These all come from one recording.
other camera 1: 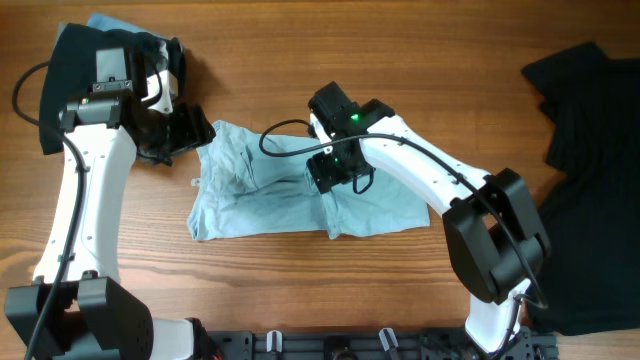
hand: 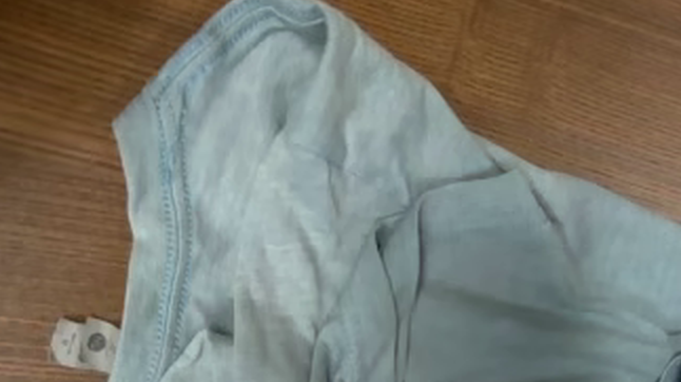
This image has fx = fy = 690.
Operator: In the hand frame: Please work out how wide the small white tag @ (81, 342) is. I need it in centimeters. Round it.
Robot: 2 centimetres
